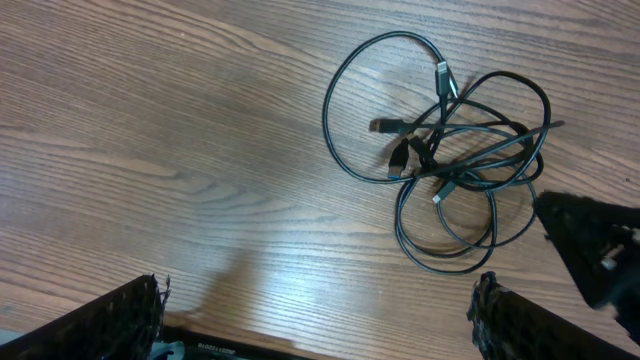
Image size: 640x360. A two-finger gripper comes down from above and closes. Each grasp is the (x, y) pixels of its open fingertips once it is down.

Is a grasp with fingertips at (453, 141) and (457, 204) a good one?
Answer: Yes

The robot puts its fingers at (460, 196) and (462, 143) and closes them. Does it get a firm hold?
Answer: Yes

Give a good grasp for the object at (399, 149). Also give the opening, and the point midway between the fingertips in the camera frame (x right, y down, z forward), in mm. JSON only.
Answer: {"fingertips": [[446, 128], [448, 199]], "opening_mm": 83, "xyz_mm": [141, -17, 361]}

